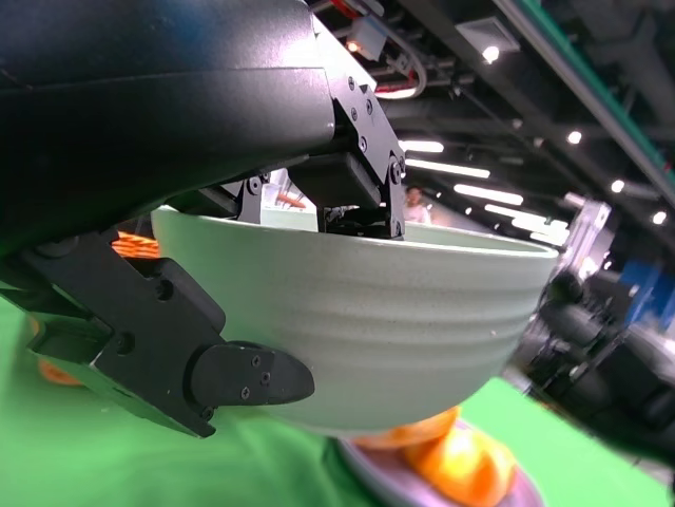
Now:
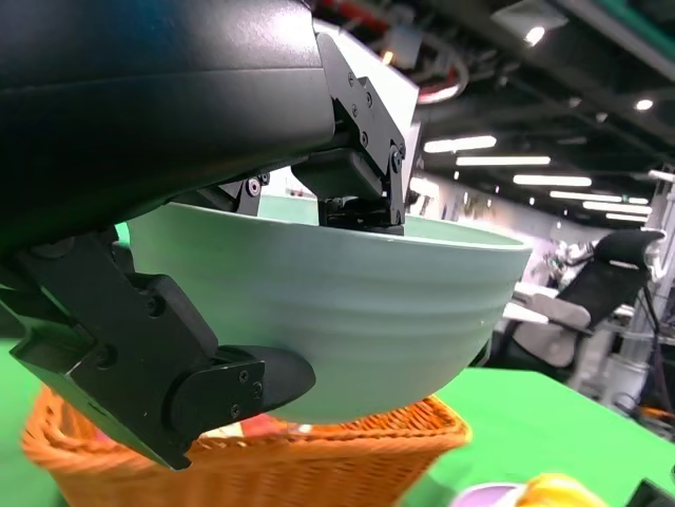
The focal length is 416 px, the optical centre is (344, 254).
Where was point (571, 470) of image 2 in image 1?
hidden
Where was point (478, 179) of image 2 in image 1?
[422, 182]
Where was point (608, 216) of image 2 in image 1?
[532, 235]
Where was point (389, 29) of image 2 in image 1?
[357, 20]
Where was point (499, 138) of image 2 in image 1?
[446, 146]
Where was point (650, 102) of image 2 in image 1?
[579, 136]
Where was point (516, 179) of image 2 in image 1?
[456, 187]
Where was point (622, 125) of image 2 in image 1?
[555, 153]
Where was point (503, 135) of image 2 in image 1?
[450, 144]
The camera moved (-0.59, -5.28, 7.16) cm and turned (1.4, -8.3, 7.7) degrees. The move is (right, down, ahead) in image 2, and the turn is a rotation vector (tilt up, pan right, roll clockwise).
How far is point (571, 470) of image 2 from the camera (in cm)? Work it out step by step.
Match in image 1: hidden, so can't triangulate
Estimated depth ≈ 46.1 cm
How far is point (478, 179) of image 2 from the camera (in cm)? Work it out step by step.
Match in image 1: (422, 182)
Lens distortion: small
Without the rotation = (422, 182) rotated by (-1.4, 8.3, -7.7) degrees = (476, 176)
Disparity in y = 176 − 179 = -3 px, too small to triangulate
Estimated depth ≈ 492.9 cm
